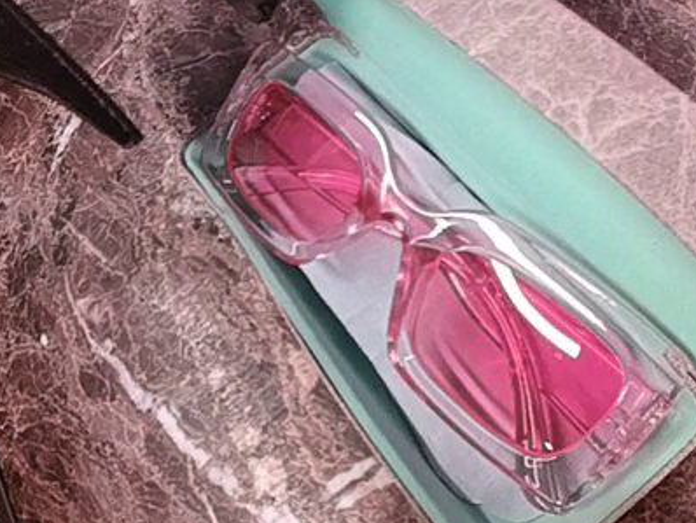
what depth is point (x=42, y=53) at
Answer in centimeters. 12.4 cm
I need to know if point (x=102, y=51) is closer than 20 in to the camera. yes
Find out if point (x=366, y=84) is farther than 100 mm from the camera yes
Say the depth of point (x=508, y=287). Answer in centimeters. 12.9 cm
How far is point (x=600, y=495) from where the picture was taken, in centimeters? 11.6 cm
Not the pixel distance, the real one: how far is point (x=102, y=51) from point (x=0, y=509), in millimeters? 199 mm
